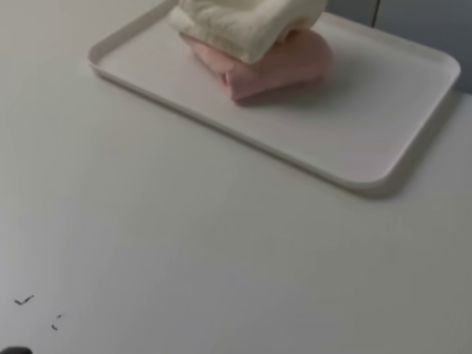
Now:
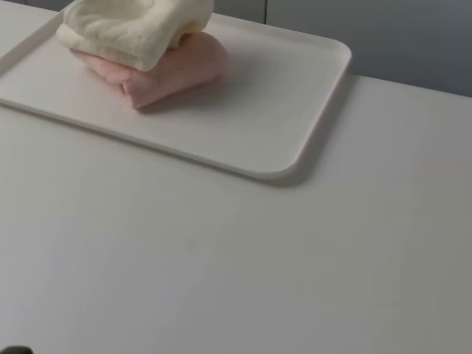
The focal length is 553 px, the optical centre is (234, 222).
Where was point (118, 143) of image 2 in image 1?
[212, 132]
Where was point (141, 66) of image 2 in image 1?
[246, 58]
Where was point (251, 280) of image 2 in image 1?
[327, 288]
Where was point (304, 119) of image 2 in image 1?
[403, 131]
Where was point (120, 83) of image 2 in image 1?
[222, 72]
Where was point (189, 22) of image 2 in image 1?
[299, 18]
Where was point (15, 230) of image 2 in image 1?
[107, 202]
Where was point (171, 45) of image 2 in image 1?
[278, 40]
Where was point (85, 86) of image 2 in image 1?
[188, 71]
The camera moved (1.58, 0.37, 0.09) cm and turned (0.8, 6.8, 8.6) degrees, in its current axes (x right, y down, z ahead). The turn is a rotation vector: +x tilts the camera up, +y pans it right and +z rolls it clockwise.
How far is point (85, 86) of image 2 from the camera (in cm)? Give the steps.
Same point in image 1: (188, 71)
Lens distortion: small
With the camera's turn undone = (188, 71) rotated by (-0.8, -6.8, -8.6) degrees = (99, 90)
Disparity in x = 99 - 85 = 14 px
Pixels from centre = 99 - 234 = -135 px
Depth = (focal length · move right - pixels from centre · move ahead) / disparity = (553 · 1.58 - (-135) · 0.09) / 14 = (873.74 - (-12.15)) / 14 = 885.89 / 14 = 63.3 cm
